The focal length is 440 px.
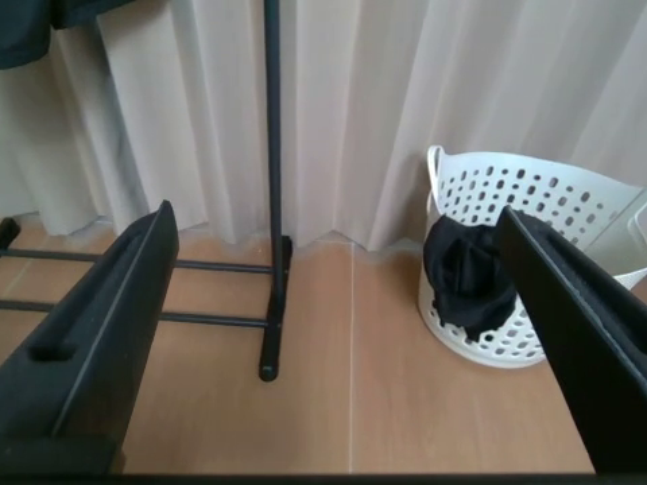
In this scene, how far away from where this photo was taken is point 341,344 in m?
0.966

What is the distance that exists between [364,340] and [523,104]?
59.7cm

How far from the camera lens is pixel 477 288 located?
2.383 feet

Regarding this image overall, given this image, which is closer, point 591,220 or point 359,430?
point 359,430

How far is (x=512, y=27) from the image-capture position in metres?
0.771

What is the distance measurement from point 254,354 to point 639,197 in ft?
2.769

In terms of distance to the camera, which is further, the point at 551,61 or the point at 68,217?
the point at 68,217

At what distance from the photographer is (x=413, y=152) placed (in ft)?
3.203

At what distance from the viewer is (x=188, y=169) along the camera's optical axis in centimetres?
103.7

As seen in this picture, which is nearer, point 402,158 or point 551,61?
point 551,61

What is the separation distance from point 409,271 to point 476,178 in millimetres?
299

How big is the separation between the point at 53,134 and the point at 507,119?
1014 mm

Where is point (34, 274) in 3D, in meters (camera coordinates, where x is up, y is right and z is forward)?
(-0.079, -0.721, 1.040)

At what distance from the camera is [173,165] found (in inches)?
39.81

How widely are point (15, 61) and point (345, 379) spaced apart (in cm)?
78.0

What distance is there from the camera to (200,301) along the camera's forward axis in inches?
40.21

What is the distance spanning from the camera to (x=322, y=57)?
831 mm

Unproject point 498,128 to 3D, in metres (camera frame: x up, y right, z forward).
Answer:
(0.242, 0.370, 0.934)

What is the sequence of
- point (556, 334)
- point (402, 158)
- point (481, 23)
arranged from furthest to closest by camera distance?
point (402, 158) > point (481, 23) > point (556, 334)

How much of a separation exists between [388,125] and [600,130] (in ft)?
1.417

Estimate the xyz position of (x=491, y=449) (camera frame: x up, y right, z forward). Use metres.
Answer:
(-0.389, 0.315, 0.824)

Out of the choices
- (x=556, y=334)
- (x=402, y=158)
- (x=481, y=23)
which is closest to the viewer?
(x=556, y=334)

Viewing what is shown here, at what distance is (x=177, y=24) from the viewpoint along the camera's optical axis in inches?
31.92
